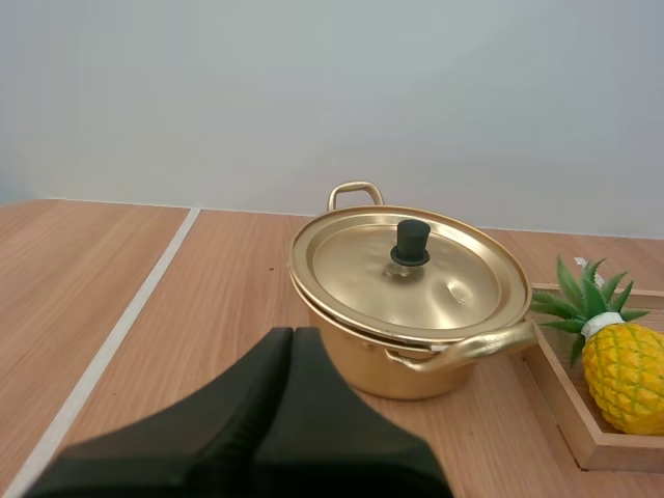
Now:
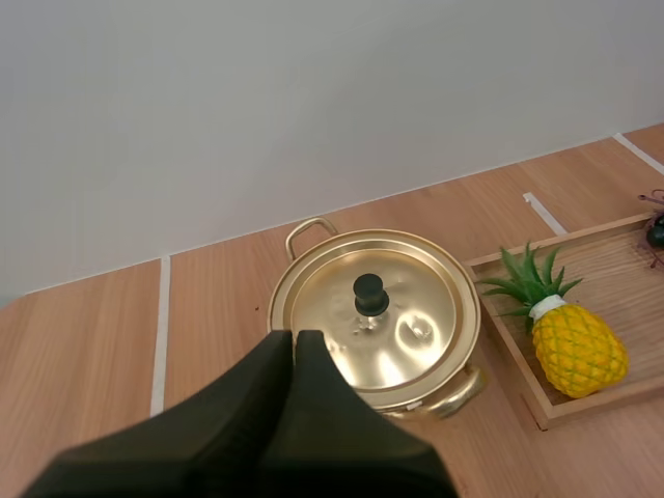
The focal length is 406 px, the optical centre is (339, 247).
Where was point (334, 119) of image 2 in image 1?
[409, 118]
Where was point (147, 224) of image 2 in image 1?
[195, 163]
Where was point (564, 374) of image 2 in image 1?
[626, 388]
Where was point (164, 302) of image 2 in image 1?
[178, 240]
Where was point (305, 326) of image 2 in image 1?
[329, 259]
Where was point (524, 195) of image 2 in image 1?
[575, 258]
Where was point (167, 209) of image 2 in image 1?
[221, 153]
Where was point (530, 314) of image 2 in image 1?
[583, 331]
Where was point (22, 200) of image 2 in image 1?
[97, 91]
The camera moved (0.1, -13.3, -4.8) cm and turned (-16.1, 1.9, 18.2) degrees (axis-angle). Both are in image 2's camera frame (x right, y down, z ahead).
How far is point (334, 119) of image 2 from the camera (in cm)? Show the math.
In image 1: (409, 118)
Lens distortion: small
With the camera's turn undone = (409, 118) rotated by (16.1, -1.9, -18.2) degrees = (335, -38)
Disparity in y = -38 - 119 = -157 px
Pixels from centre = -38 - 247 = -285 px
Depth = (focal length * move down - pixels from centre * move ahead) / disparity = (406 * (-13.3) - (-285) * (-4.8)) / (-157) = (-5399.8 - 1368) / (-157) = -6767.8 / (-157) = 43.1 cm
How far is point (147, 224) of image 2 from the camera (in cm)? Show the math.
In image 1: (195, 163)
Lens distortion: small
With the camera's turn undone = (195, 163) rotated by (16.1, -1.9, -18.2) degrees = (126, 93)
Disparity in y = 93 - 224 = -131 px
Pixels from centre = 93 - 247 = -154 px
Depth = (focal length * move down - pixels from centre * move ahead) / disparity = (406 * (-13.3) - (-154) * (-4.8)) / (-131) = (-5399.8 - 739.2) / (-131) = -6139 / (-131) = 46.9 cm
